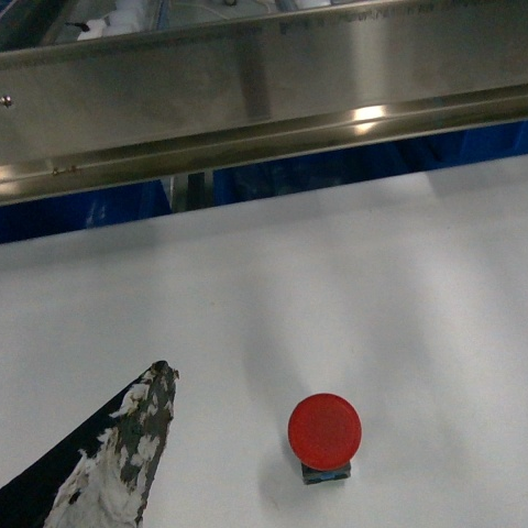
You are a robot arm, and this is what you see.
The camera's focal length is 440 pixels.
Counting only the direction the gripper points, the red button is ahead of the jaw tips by 0.08 metres.
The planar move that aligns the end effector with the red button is 0.01 metres to the left and 0.11 metres down.
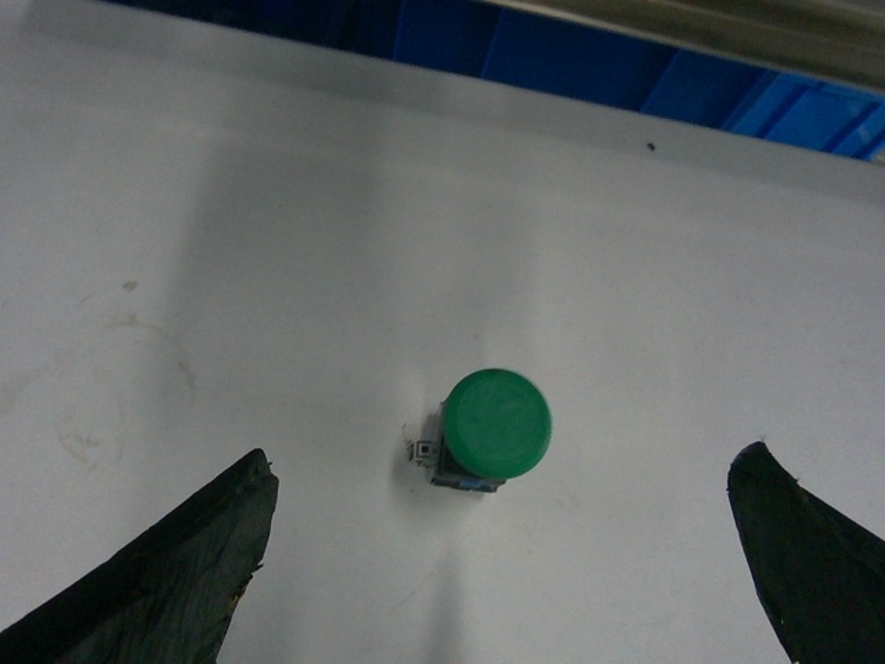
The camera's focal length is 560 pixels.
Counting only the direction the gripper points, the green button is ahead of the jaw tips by 0.07 metres.
